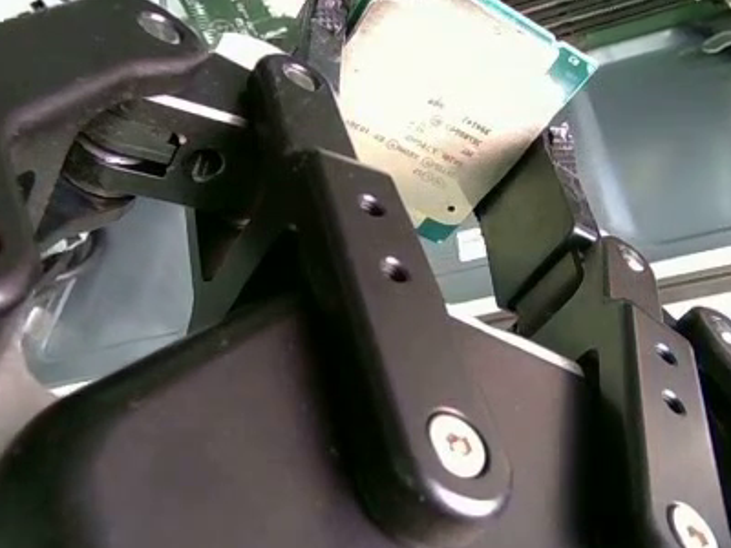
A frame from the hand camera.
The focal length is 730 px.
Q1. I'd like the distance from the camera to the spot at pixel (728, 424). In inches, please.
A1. Depth: 4.4 inches.

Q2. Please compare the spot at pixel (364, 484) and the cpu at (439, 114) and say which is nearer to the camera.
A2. That would be the spot at pixel (364, 484).

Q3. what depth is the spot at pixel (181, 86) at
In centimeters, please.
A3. About 10.8 centimeters from the camera.

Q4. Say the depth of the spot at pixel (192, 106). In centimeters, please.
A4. I'd estimate 10.9 centimeters.

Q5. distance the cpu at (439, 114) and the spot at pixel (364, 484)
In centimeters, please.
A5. About 9.7 centimeters.

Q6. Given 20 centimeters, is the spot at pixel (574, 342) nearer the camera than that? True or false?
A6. true

